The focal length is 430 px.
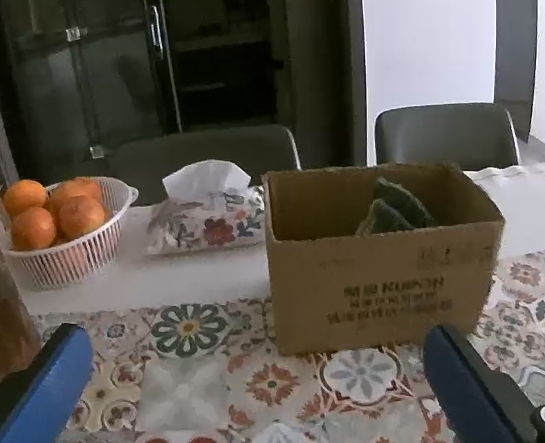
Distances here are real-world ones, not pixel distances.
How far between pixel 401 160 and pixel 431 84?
902 millimetres

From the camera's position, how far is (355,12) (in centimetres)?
139.5

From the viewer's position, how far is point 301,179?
49.7cm

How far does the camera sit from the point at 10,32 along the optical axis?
1376 mm

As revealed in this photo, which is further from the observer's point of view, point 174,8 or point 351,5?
point 174,8

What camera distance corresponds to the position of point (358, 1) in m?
1.375

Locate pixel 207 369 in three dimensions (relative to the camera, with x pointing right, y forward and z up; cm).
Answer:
(-6.9, 44.0, -16.2)

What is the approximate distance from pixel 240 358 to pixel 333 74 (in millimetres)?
1514

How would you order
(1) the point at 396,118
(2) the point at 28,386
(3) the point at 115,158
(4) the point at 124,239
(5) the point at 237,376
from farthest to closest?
1. (1) the point at 396,118
2. (3) the point at 115,158
3. (4) the point at 124,239
4. (5) the point at 237,376
5. (2) the point at 28,386

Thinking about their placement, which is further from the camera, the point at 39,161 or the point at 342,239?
the point at 39,161

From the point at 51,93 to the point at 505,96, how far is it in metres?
3.234

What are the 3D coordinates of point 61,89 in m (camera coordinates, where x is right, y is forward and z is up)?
(-0.861, 1.531, 0.537)

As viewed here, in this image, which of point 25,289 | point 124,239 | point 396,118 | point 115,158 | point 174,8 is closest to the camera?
point 25,289

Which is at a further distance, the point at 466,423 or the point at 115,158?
the point at 115,158

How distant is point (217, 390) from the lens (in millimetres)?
414

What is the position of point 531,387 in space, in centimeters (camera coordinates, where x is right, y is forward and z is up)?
(27.3, 36.2, -17.5)

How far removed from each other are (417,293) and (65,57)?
161.5cm

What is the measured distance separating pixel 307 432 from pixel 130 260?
1.296 feet

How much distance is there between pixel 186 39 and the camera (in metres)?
1.612

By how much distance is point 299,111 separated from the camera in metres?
1.808

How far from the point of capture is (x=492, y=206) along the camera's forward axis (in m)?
0.396

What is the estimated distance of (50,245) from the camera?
0.552 meters

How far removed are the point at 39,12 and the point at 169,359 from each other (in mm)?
1565
